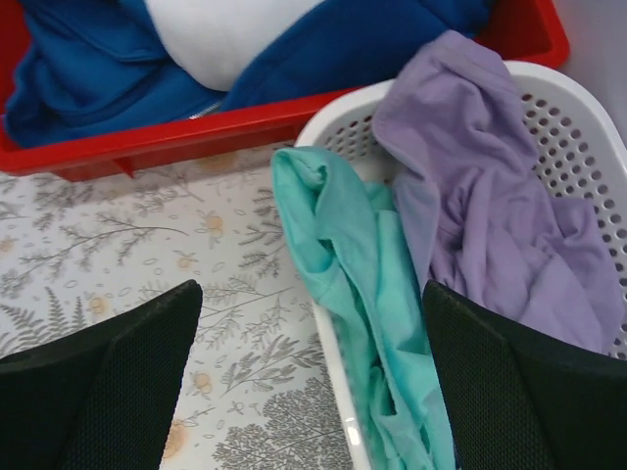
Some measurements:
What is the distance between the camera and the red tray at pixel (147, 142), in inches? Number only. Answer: 10.3
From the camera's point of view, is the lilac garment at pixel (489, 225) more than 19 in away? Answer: no
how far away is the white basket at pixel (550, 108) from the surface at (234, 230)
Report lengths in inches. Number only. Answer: 10.5
